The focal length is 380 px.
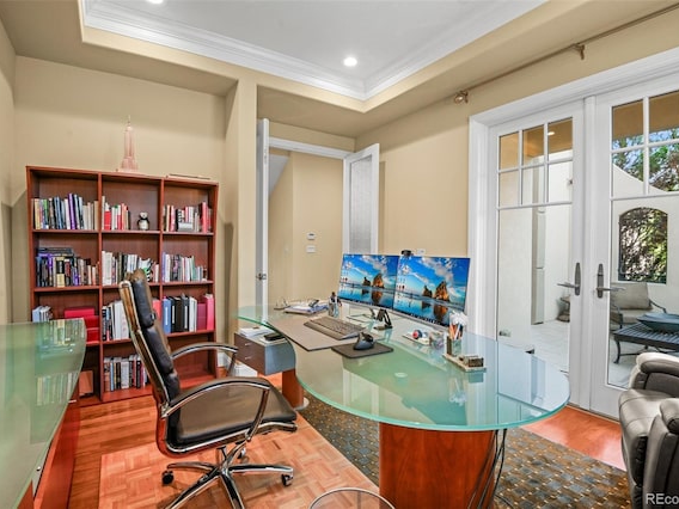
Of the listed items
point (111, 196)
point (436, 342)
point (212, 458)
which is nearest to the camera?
point (436, 342)

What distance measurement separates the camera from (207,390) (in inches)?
56.3

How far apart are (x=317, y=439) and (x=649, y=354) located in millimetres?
1854

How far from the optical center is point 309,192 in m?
5.55

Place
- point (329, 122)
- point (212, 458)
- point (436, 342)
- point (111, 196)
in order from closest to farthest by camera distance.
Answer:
point (436, 342), point (212, 458), point (111, 196), point (329, 122)

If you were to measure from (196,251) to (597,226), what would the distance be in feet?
10.8

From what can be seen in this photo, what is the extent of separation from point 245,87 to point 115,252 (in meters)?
1.80

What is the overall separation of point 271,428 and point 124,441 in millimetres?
1288

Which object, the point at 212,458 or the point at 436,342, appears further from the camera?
the point at 212,458

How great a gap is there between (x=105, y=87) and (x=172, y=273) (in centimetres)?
166

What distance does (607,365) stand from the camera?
2570 mm

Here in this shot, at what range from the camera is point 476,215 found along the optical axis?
3.29 m

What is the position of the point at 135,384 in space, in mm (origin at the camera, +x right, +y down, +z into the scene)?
(-1668, 1061, 3086)

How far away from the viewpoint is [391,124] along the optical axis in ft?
14.0

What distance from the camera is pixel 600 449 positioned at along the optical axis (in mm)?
2159

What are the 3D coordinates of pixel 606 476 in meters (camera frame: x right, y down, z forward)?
(1.36, 1.13, 1.91)

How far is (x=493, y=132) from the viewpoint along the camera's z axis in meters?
3.31

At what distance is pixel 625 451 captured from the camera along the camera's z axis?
61.6 inches

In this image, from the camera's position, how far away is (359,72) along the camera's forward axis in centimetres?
367

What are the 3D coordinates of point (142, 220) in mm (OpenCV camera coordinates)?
(-1636, -284, 3136)

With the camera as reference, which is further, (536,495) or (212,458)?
(212,458)

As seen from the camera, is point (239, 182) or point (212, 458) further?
point (239, 182)

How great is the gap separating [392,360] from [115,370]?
8.29ft
